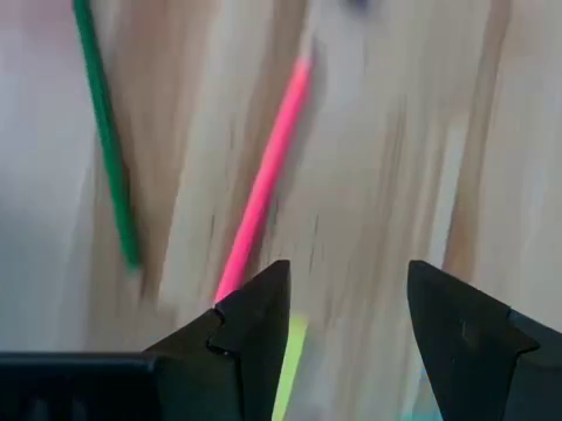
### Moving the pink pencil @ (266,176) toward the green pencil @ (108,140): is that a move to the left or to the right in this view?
Left.

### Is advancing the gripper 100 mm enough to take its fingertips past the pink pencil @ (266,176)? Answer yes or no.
Yes.

